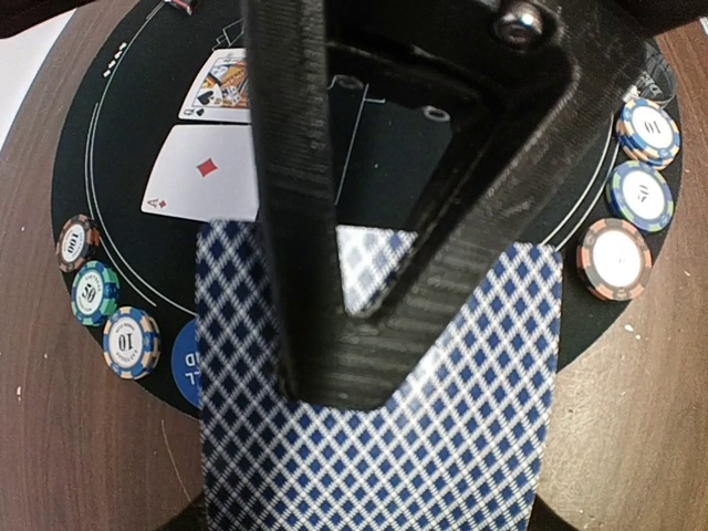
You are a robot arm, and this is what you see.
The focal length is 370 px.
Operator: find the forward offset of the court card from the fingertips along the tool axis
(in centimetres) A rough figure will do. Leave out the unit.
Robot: 18
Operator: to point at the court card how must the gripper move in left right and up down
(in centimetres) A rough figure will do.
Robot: 9 to the left, 11 up
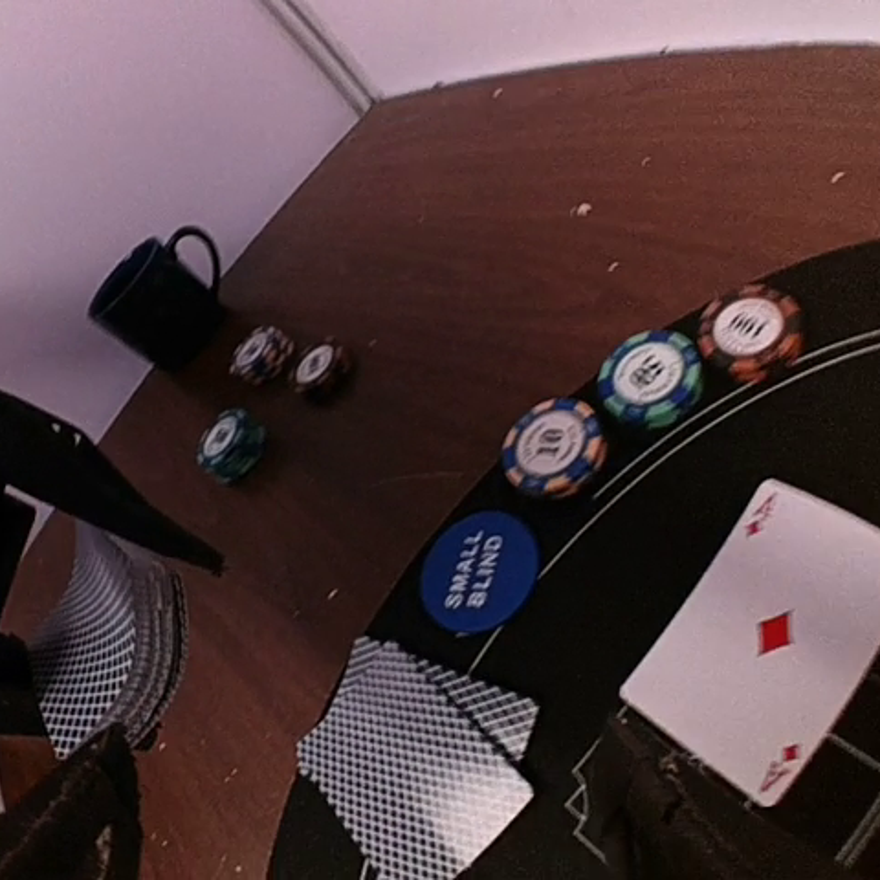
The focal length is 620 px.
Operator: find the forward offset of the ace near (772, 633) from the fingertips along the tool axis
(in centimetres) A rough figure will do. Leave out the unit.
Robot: 5
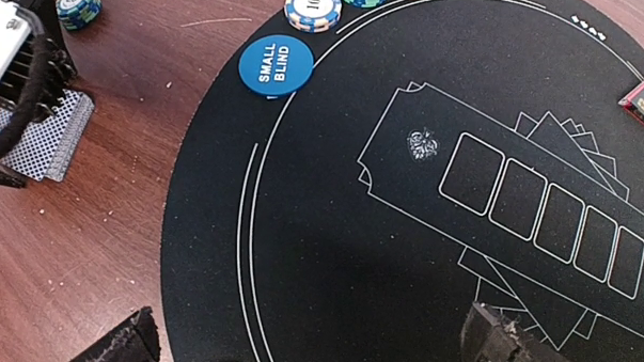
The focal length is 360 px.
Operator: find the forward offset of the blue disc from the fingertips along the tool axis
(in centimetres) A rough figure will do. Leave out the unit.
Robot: 17
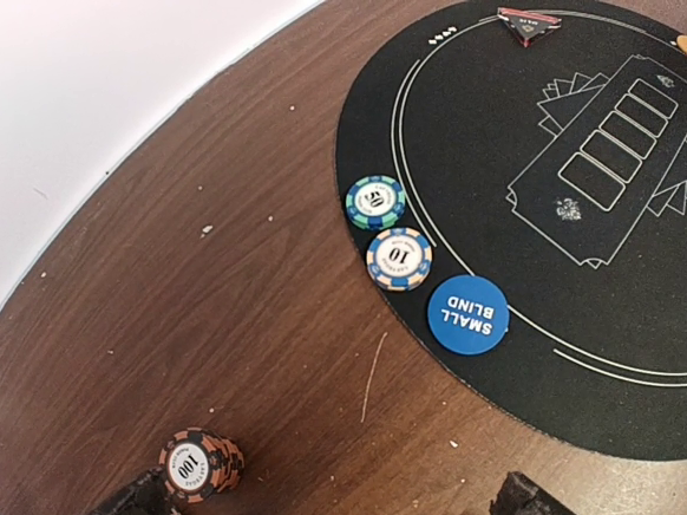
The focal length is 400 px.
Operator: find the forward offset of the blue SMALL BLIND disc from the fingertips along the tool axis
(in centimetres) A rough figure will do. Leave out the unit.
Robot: 14
